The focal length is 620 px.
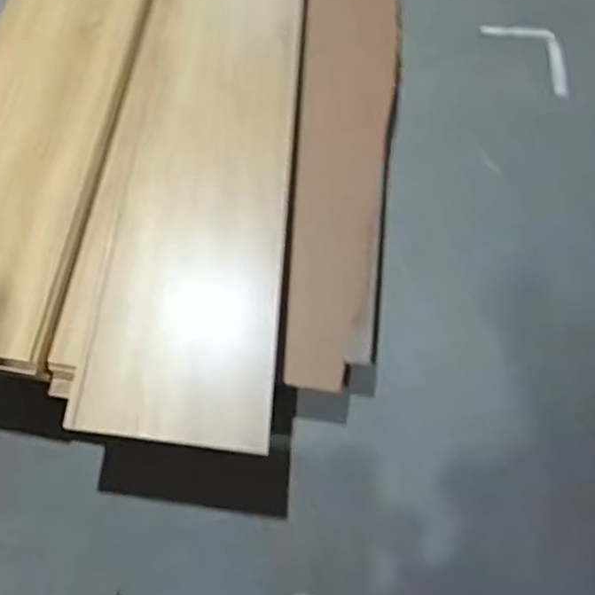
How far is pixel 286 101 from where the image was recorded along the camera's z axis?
1.354 meters

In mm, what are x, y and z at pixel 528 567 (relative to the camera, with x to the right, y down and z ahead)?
(400, 467, 1303)

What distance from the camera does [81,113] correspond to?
126.4 cm

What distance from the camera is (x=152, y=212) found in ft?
4.087

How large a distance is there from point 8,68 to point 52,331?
2.120 feet

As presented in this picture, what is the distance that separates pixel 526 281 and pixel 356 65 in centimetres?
61.6

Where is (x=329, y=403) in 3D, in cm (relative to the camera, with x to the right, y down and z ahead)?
(5.4, 20.1, 133.4)

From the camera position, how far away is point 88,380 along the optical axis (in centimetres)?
113.3

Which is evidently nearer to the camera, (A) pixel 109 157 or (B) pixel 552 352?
(A) pixel 109 157

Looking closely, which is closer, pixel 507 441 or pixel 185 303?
pixel 185 303

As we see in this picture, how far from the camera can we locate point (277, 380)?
1.197 m

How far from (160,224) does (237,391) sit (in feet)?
1.206

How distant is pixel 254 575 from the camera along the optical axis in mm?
1242

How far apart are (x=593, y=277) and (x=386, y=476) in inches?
22.54

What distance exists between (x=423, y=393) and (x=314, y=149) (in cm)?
55.8

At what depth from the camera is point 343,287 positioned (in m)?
1.342

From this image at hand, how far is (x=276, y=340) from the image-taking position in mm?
1166

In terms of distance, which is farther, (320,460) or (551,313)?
(551,313)

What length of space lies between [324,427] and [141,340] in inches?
16.11

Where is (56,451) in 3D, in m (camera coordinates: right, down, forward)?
(-0.505, 0.314, 1.296)

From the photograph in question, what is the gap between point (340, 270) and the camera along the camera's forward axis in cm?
134.3
